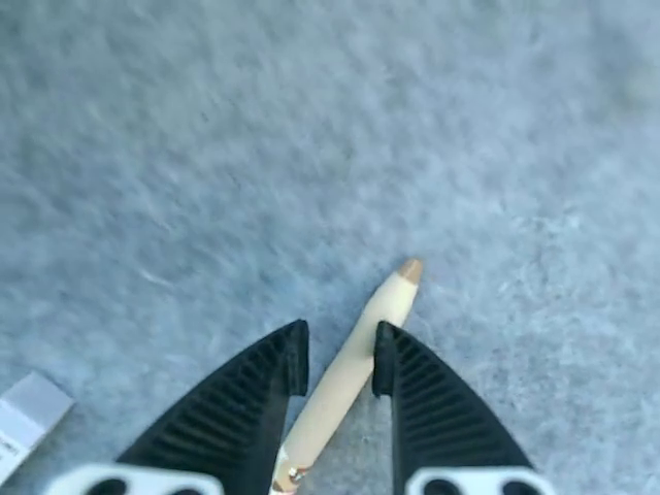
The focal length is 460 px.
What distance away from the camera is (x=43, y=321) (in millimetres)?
138

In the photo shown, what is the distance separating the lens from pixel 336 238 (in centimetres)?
12.5

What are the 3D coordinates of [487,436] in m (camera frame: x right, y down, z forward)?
(0.027, 0.035, 0.086)

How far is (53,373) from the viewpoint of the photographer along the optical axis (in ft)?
0.469

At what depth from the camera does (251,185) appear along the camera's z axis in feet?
0.400

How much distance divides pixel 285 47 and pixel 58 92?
60 mm

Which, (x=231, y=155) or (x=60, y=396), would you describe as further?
(x=60, y=396)

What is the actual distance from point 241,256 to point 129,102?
48 mm

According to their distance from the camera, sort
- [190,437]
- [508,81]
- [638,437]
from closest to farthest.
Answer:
1. [190,437]
2. [508,81]
3. [638,437]

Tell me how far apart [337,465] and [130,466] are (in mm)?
84

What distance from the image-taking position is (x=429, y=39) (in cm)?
10.9

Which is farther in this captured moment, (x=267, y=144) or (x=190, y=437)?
(x=267, y=144)

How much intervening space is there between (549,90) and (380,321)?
0.234 ft

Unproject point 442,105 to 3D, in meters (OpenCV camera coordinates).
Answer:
(0.025, -0.035, 0.113)

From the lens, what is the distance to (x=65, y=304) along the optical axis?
136 mm

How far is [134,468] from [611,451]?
132 mm

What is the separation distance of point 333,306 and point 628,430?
0.094 meters

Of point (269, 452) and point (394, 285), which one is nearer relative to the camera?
point (269, 452)

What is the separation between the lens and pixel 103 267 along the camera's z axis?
132mm

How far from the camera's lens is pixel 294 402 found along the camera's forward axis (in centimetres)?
14.1

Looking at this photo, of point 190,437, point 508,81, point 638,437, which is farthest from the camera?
point 638,437

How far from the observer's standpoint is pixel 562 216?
119 mm

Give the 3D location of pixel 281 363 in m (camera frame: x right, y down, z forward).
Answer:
(-0.014, 0.027, 0.109)
